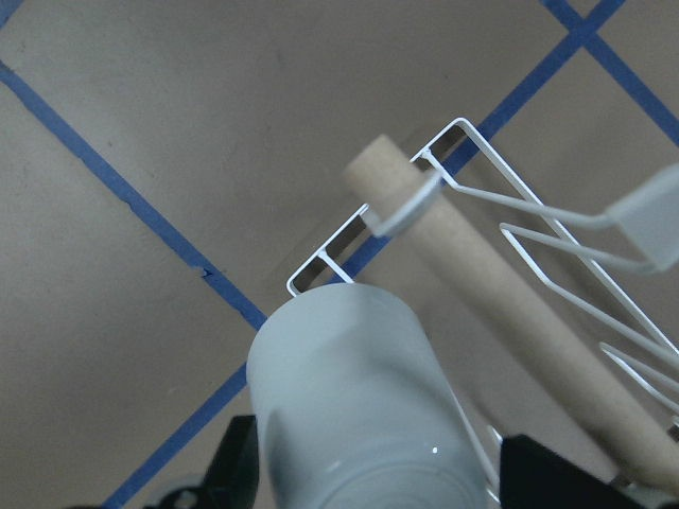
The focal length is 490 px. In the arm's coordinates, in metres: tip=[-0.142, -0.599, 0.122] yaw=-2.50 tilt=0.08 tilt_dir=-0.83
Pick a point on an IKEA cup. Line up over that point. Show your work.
IKEA cup: at (349, 371)
Spot straight below the gripper: (377, 432)
Error right in the image ≈ -0.009 m
Error up in the image ≈ 0.023 m
Image right, in the arm's axes = (cos(yaw), sin(yaw)) = (cos(-2.50), sin(-2.50)) = (-0.801, -0.598)
Image up, in the arm's axes = (-sin(yaw), cos(yaw)) = (0.598, -0.801)
Move = error right * image right + error up * image up = -0.009 * (-0.801, -0.598) + 0.023 * (0.598, -0.801) = (0.021, -0.013) m
New position = tip + move = (-0.142, -0.599) + (0.021, -0.013) = (-0.121, -0.612) m
Length of the move = sqrt(0.021^2 + (-0.013)^2) = 0.025 m
Lined up already (within 0.02 m)? 0.025 >= 0.02, so no
